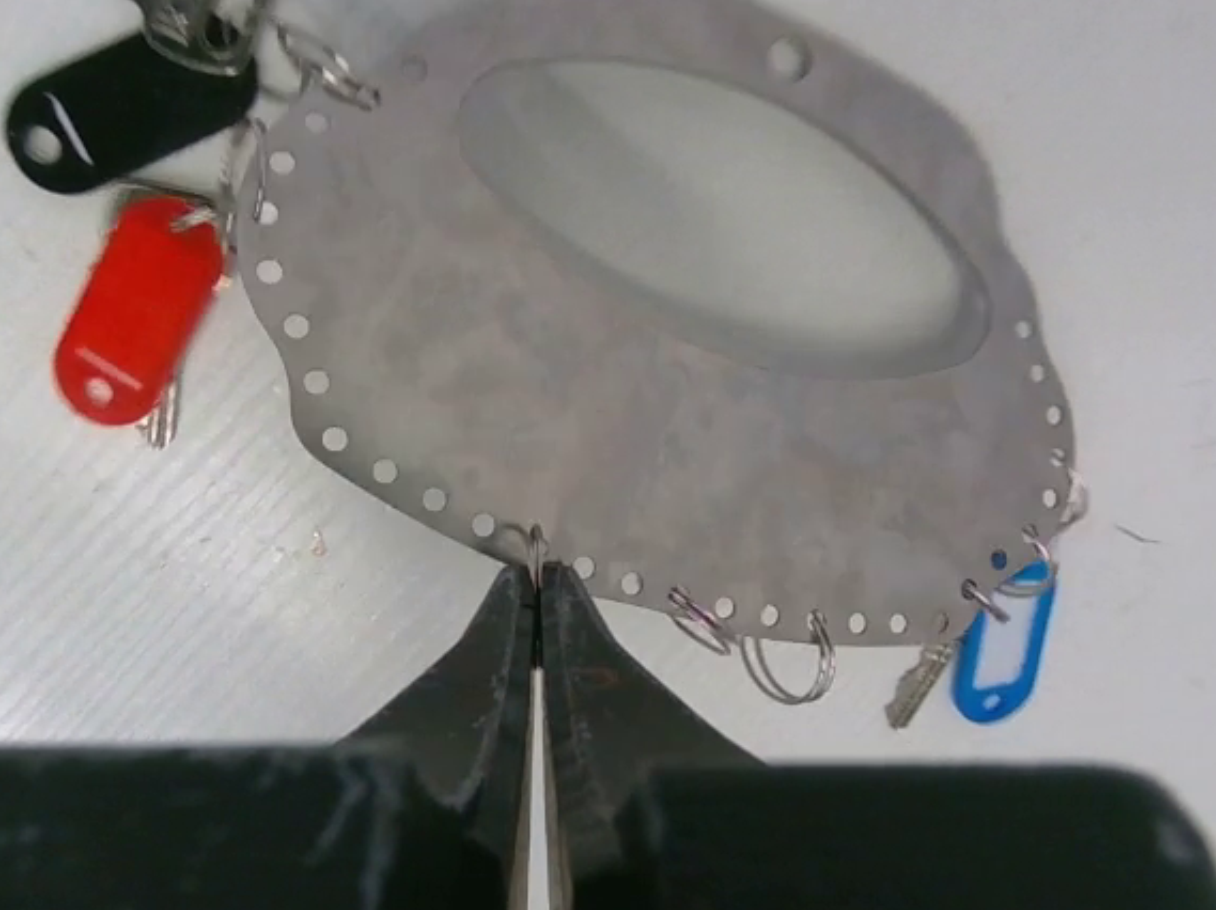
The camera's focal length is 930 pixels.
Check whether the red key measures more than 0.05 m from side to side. No.
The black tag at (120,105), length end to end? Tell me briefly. Maybe 0.040 m.
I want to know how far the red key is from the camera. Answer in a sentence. I'd say 0.180 m.
